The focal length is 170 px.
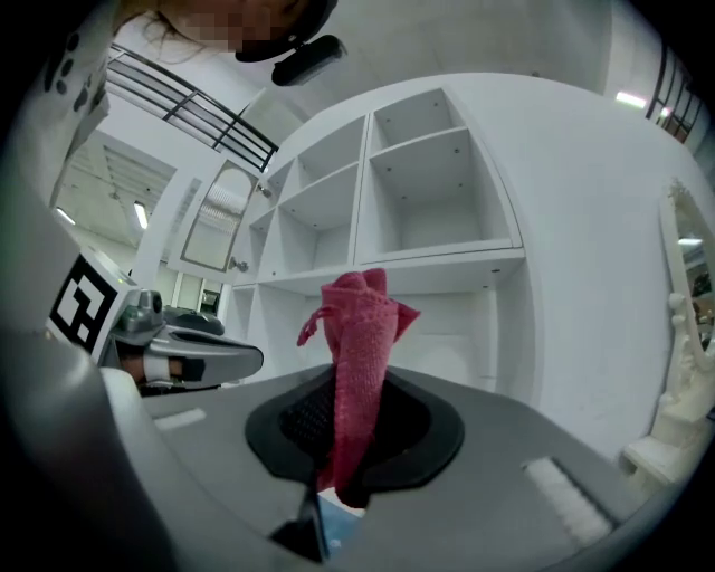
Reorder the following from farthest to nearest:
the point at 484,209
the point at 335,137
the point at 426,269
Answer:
the point at 335,137 → the point at 484,209 → the point at 426,269

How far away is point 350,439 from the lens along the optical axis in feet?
0.249

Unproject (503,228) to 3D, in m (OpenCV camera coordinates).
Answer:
(0.224, -0.085, 0.211)

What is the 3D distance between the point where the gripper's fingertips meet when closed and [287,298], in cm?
57.9

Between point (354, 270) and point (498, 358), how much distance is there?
0.384 meters

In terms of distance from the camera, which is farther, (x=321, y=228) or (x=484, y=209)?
(x=321, y=228)

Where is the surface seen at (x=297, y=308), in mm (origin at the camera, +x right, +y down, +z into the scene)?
(-252, 106, 655)

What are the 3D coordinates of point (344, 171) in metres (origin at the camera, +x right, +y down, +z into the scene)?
(-0.044, -0.317, 0.429)

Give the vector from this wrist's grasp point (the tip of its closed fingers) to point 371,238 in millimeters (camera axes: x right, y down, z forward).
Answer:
(32, -149, 251)

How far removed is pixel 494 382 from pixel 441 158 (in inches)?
22.32

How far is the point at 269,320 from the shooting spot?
0.549 meters

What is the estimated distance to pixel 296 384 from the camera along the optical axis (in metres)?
0.070

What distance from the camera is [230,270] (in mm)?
655

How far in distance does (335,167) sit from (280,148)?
7.046ft

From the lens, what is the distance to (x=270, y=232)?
1.865ft

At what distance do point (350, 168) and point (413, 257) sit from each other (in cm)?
34.3

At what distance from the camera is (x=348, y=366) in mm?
79

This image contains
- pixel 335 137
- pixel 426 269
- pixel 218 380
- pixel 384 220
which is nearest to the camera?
pixel 218 380

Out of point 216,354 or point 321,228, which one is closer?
point 216,354

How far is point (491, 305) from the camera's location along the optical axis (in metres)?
0.358

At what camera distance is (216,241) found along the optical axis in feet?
1.978

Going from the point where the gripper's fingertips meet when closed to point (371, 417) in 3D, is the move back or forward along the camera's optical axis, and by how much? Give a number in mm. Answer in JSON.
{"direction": "back", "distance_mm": 23}

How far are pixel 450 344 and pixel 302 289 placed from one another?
47.0 centimetres

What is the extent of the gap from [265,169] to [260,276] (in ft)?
8.038

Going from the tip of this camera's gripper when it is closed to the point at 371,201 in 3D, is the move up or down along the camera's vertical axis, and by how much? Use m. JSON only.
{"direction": "up", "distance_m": 0.241}

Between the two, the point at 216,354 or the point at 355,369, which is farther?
the point at 216,354

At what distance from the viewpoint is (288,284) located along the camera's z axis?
18.93 inches
